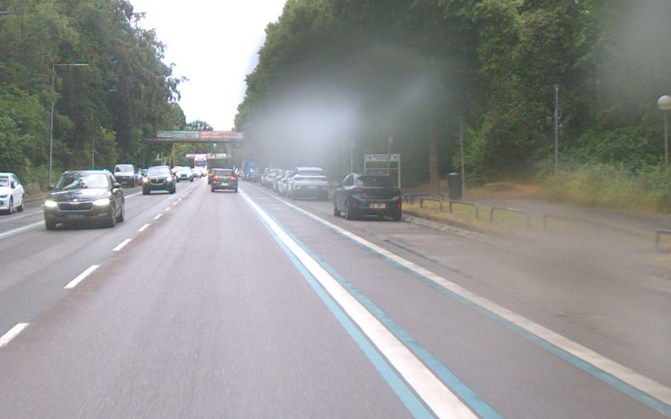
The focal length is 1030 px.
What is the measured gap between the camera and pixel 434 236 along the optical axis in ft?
81.9

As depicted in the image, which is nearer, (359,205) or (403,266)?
(403,266)

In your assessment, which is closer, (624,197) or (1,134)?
(624,197)

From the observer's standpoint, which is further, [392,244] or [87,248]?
[392,244]

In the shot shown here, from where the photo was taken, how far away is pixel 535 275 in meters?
16.0

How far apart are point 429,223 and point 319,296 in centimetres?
1701

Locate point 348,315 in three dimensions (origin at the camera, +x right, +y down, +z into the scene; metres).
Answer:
(0.13, 1.08, 11.07)

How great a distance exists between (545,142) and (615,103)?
362cm

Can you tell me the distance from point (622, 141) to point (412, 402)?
3621 cm

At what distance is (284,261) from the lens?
17.2 meters

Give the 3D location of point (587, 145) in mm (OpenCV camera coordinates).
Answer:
(10206, -2496, 42795)

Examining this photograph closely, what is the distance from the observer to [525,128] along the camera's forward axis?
161ft

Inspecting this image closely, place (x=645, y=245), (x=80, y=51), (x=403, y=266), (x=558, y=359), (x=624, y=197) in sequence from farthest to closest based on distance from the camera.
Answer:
(x=80, y=51) > (x=624, y=197) > (x=645, y=245) > (x=403, y=266) > (x=558, y=359)

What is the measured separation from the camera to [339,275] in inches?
595

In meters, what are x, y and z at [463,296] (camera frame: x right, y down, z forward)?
(1.57, 1.02, 12.92)

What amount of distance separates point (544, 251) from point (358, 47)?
16.2 metres

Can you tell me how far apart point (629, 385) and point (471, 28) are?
1025 inches

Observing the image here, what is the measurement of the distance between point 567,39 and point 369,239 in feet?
74.8

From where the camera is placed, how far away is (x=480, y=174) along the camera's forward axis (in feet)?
171

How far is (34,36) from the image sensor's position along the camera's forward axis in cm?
6265

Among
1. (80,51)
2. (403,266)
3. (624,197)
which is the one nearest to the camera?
(403,266)

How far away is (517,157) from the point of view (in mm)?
49097

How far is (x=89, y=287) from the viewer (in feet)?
41.8
